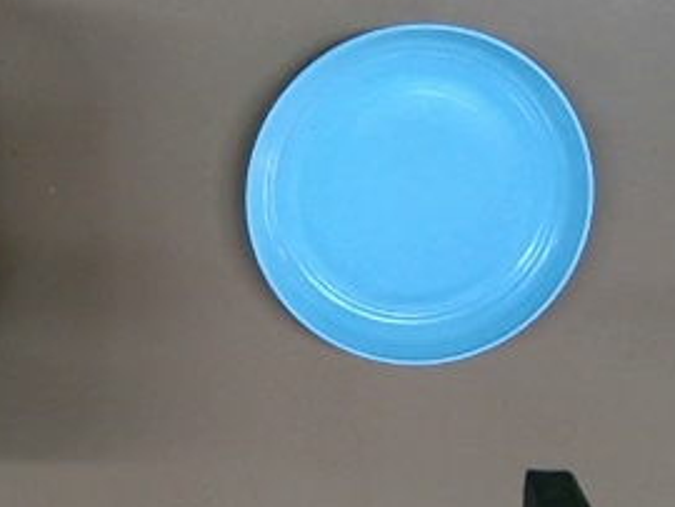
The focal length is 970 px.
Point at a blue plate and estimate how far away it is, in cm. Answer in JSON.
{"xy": [423, 158], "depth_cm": 56.3}
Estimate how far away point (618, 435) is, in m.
0.602
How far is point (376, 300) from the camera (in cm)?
57.3
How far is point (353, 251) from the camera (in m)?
0.569
